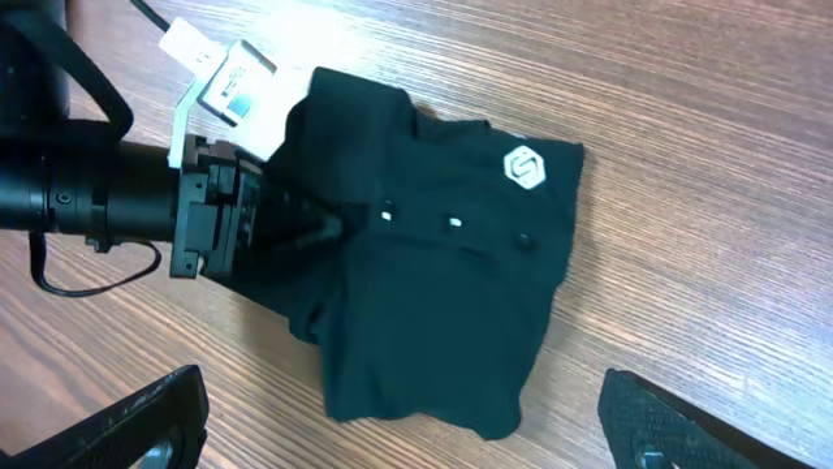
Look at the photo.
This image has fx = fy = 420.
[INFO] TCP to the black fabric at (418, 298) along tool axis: 17.6 centimetres
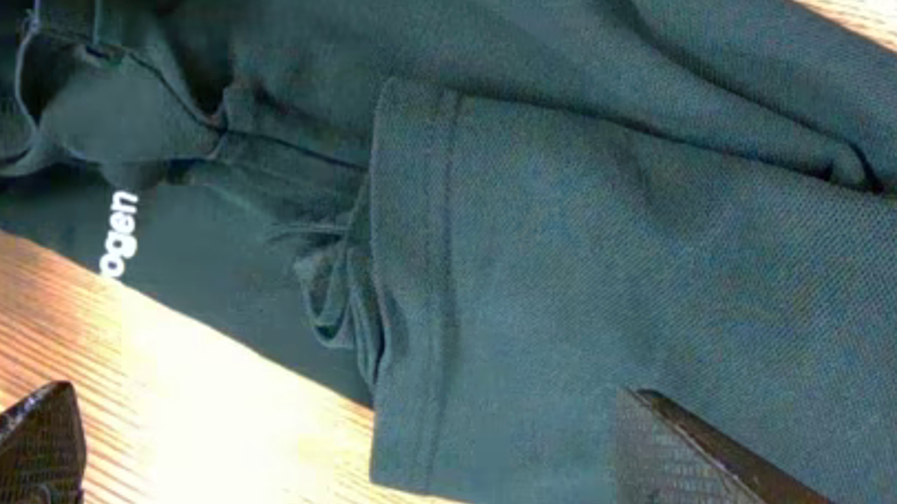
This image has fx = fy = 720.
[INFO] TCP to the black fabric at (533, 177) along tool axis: 9.7 centimetres
